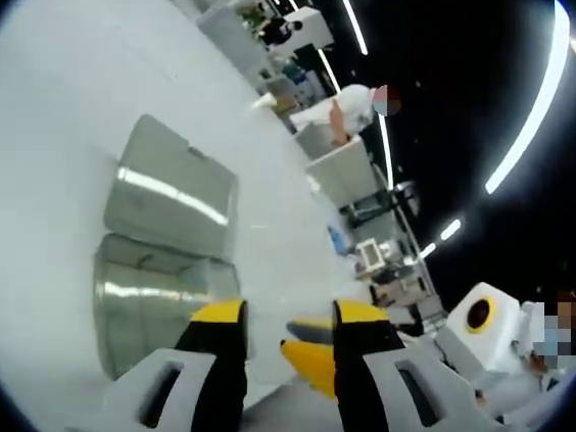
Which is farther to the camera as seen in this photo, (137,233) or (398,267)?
(398,267)

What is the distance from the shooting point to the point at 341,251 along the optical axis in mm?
1084

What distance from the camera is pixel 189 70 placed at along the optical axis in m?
0.44

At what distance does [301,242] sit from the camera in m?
0.66

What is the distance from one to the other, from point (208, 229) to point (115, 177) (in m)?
0.13

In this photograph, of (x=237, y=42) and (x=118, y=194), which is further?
(x=237, y=42)

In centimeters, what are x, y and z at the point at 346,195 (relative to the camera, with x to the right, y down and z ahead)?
(43.6, -15.0, 157.2)

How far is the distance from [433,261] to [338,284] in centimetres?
516.0

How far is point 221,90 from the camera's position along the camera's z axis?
0.59 metres

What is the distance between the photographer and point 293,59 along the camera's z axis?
10.333 feet

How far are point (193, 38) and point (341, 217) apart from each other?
1.59 m

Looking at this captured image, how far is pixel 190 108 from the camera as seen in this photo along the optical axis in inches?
15.21

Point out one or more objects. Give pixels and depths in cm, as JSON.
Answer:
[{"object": "box", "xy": [153, 287], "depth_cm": 18.5}]

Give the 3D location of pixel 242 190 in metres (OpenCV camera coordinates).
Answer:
(-0.098, -0.055, 0.459)

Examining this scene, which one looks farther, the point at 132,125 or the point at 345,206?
the point at 345,206

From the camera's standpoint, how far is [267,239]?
464 mm

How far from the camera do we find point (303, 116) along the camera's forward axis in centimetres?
154.6

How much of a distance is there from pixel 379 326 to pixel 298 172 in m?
1.01
